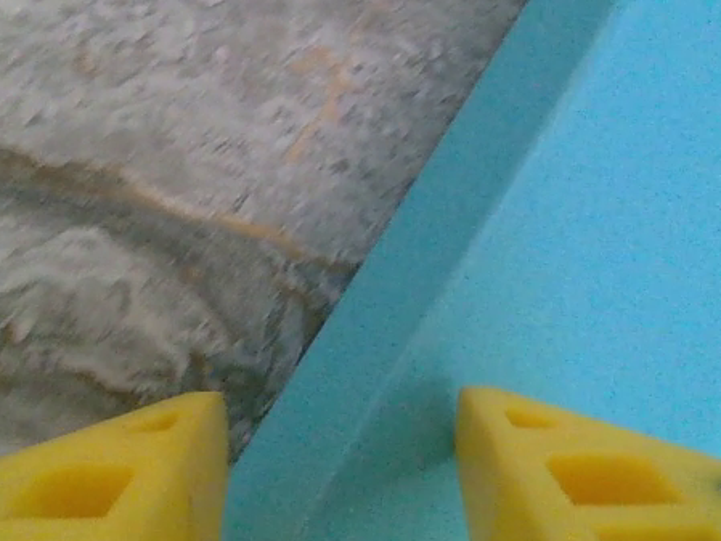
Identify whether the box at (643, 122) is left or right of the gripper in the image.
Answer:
Right
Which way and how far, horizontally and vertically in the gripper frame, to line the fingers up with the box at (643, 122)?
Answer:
Right: 2.0 in, up: 1.4 in
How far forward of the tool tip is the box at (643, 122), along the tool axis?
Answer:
About 1.3 in
